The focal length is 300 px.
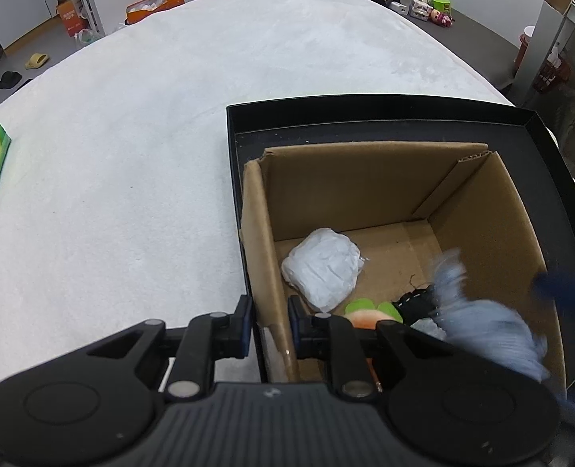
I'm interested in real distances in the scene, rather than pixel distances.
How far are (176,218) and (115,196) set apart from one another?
7.1 cm

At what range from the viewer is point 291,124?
26.6 centimetres

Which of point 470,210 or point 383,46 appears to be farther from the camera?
point 383,46

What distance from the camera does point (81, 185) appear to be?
0.808 ft

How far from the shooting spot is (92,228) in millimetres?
225

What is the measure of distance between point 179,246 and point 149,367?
0.156 meters

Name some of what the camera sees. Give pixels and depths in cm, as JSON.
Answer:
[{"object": "brown cardboard box", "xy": [355, 189], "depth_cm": 16.0}]

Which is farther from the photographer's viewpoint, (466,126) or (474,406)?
(466,126)

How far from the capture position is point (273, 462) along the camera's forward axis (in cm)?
3.9

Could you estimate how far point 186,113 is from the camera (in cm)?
28.7

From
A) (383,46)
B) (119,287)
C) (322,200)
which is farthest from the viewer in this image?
(383,46)

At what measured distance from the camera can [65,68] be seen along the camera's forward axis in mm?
340

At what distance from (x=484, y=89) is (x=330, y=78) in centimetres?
25.0

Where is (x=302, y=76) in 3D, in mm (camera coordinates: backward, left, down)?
(-319, -19, -187)

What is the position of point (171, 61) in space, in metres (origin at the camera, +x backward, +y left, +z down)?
(-0.332, 0.155, -0.235)

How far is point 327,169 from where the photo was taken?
140mm

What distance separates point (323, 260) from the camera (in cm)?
17.3
